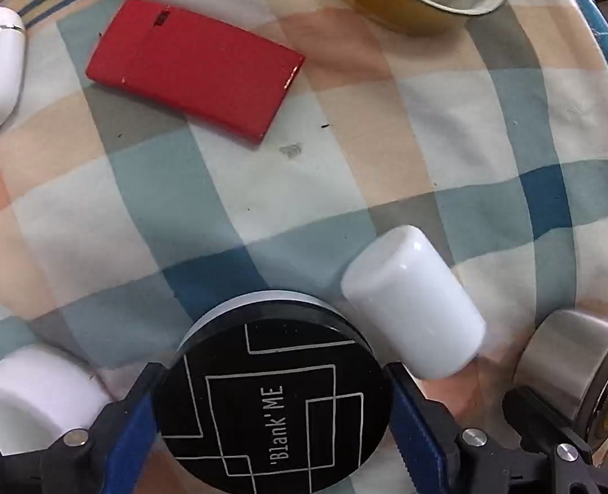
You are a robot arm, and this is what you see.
In this image, the depth of the red flat case at pixel 193,69 is roughly 112 mm.
In this image, the depth of the surface at 138,321 is roughly 130 mm.
In this image, the depth of the white cylinder at pixel 413,301 is roughly 117 mm.
